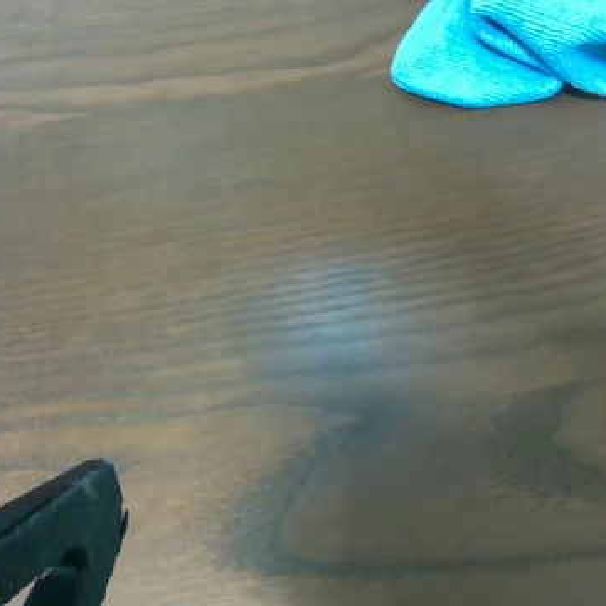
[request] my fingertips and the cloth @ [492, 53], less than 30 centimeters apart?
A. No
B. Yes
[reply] B
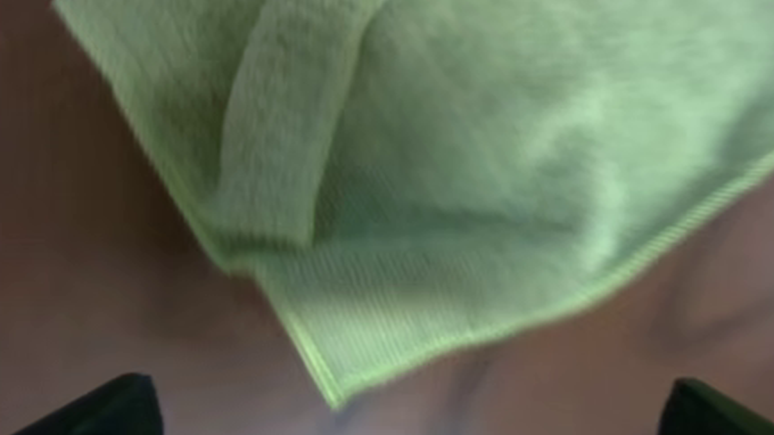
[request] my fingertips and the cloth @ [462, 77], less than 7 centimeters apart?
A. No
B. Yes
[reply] A
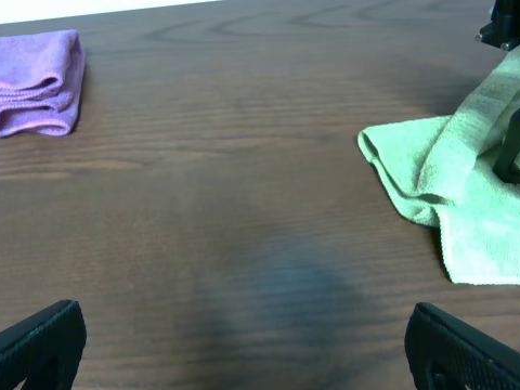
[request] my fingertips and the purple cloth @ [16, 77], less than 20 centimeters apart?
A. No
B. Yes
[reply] A
